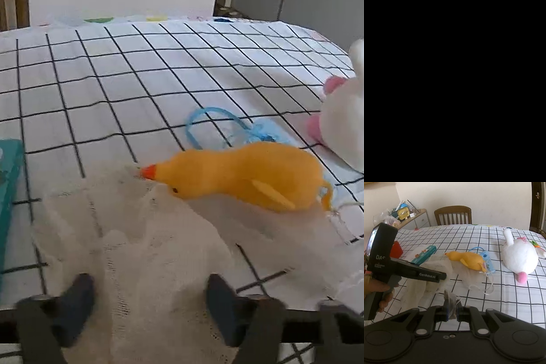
the spot at <158, 186> distance to camera = 7 inches.
distance from camera to the yellow plush duck @ <247, 177> = 7 inches.
distance camera to the checked bench @ <109, 75> = 12 inches.
range the yellow plush duck @ <247, 177> to the spot at <105, 92> = 7 inches.
the spot at <61, 284> distance to camera = 6 inches.
range to the spot at <297, 355> = 6 inches.
the spot at <7, 199> z distance from camera = 7 inches.
